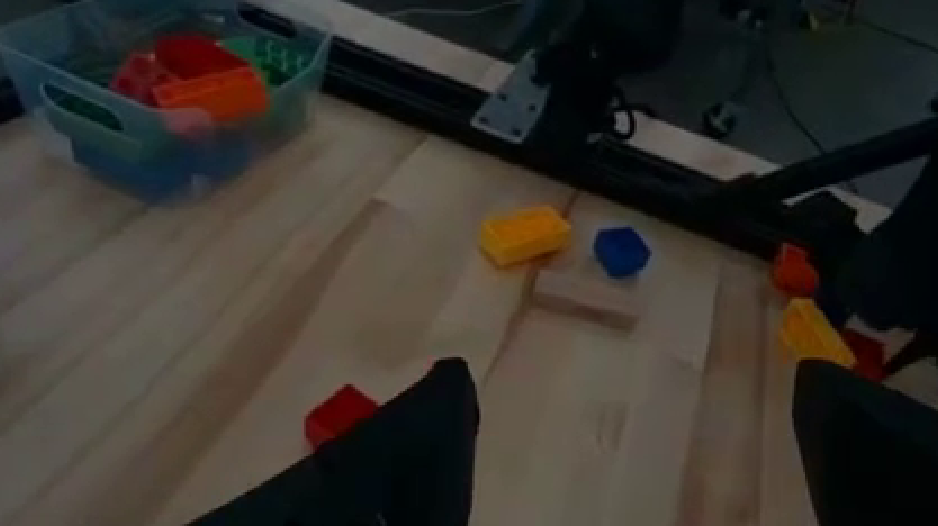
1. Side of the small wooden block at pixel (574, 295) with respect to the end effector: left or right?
left
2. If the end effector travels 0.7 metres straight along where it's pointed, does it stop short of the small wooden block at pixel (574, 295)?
no
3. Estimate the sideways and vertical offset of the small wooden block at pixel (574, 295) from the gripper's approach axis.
left by 0.013 metres; down by 0.139 metres
